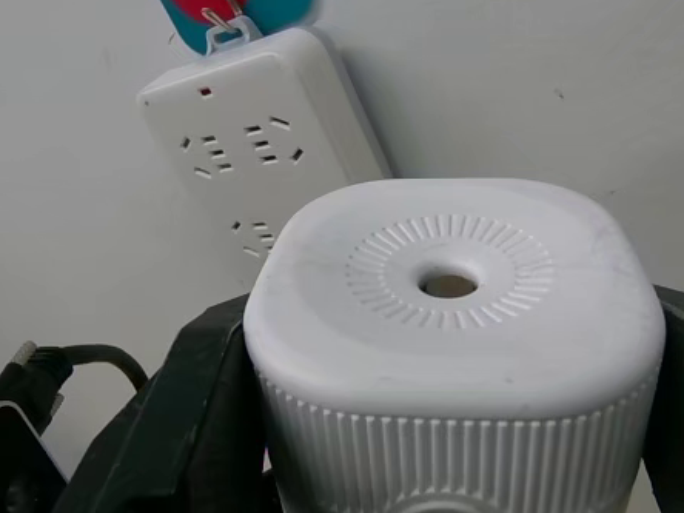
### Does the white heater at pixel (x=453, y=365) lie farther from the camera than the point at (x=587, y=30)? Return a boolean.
false

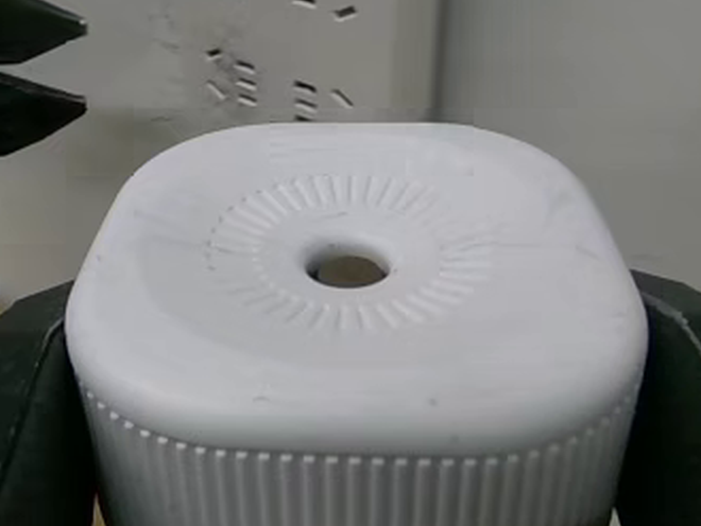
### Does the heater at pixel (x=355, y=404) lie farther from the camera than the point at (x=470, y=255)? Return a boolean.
false

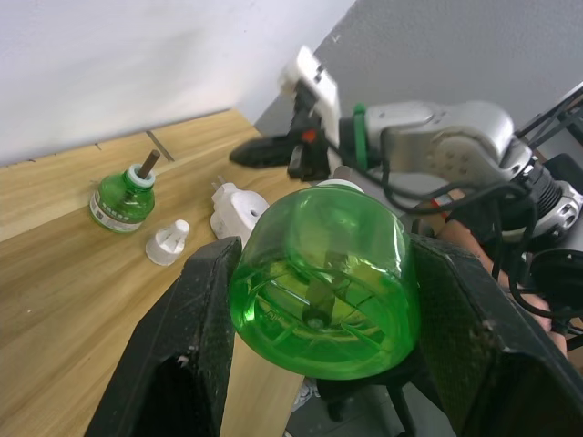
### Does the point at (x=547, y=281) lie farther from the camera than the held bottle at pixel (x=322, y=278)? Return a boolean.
true

